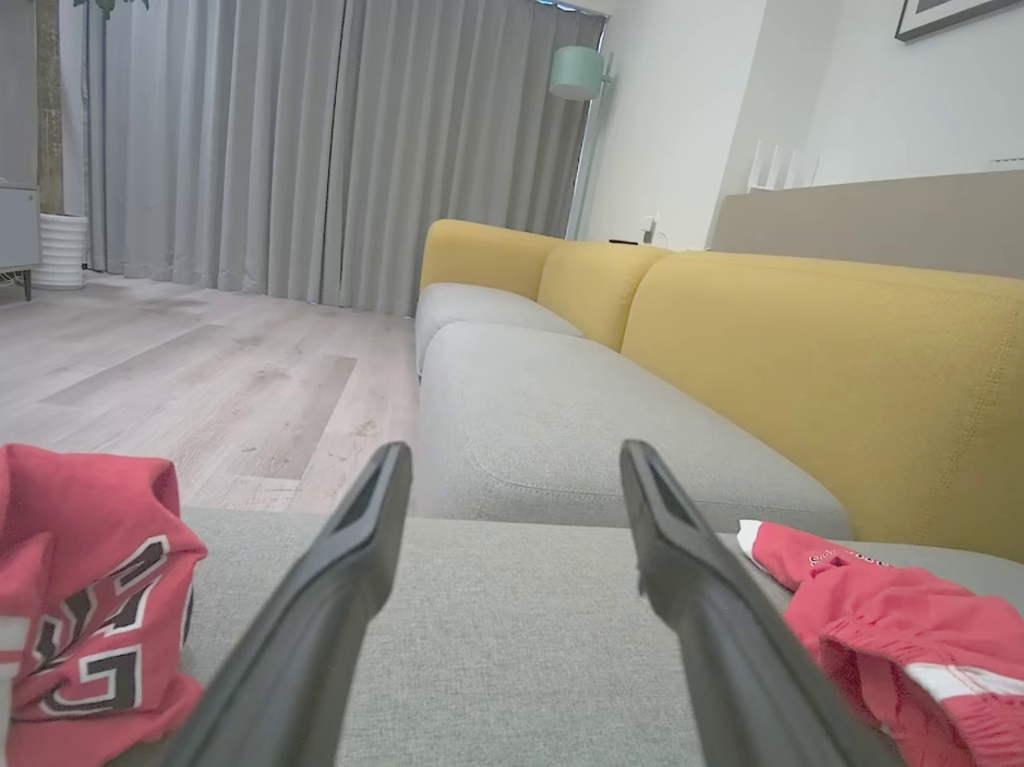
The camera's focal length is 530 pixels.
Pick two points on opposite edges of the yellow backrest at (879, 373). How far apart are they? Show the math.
Physical size ≈ 41.0 cm
Endpoints: (854, 522), (897, 268)
Size in the image = √((897 − 854)² + (522 − 268)²) = 258 px
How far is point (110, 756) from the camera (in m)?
0.18
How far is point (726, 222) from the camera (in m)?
1.80
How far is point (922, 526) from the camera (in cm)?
70.8
